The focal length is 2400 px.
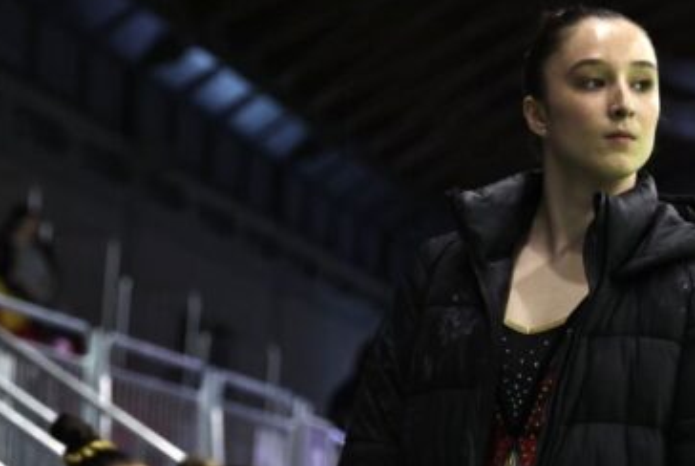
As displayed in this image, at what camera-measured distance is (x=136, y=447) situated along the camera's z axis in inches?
464

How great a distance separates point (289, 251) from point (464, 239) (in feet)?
82.1

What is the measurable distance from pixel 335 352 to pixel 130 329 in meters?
7.51

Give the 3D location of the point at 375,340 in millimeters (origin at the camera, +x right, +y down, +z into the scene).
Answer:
(40, 157, 3498)

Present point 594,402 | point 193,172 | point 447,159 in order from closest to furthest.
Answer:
point 594,402
point 193,172
point 447,159

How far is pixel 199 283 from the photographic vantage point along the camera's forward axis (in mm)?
25092

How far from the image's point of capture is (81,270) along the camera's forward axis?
22.3 metres

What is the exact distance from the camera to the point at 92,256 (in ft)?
73.8

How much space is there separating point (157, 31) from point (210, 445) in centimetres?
1149

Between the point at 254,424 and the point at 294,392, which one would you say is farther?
the point at 294,392

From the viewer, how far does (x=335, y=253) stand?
30.7 metres

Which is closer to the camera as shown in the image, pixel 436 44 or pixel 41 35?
pixel 41 35

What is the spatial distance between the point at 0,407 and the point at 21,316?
3.86 meters

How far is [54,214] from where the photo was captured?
21.7 metres

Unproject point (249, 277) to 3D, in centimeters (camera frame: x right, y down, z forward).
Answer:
(-110, 50, 2693)

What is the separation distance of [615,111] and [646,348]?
0.35 m

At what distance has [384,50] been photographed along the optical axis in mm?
27132

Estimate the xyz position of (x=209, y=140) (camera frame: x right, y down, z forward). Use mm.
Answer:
(-1507, -1009, 26135)

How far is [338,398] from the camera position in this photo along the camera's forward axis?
1731cm

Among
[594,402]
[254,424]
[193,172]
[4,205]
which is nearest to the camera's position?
[594,402]

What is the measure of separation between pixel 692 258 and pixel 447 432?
409 mm

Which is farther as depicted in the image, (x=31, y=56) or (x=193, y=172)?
(x=193, y=172)

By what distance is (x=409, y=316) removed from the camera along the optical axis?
350 centimetres
